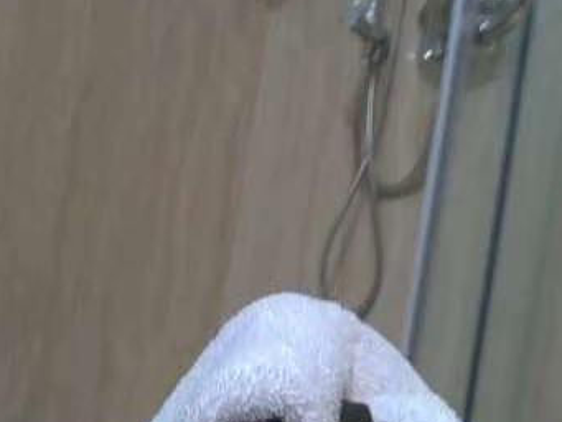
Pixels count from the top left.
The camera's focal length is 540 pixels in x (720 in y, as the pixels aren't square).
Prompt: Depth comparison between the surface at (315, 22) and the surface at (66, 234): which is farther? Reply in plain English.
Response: Of the surface at (315, 22) and the surface at (66, 234), the one sitting further away is the surface at (315, 22).

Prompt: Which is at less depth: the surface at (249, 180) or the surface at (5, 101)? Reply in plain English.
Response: Out of the surface at (249, 180) and the surface at (5, 101), closest to the camera is the surface at (5, 101).

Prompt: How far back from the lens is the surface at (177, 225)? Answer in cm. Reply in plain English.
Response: The z-distance from the camera to the surface at (177, 225) is 121 centimeters.

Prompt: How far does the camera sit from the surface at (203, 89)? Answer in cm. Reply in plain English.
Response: The camera is separated from the surface at (203, 89) by 123 centimeters.

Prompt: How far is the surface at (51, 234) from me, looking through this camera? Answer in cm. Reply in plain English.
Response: Measured from the camera, the surface at (51, 234) is 102 centimeters away.

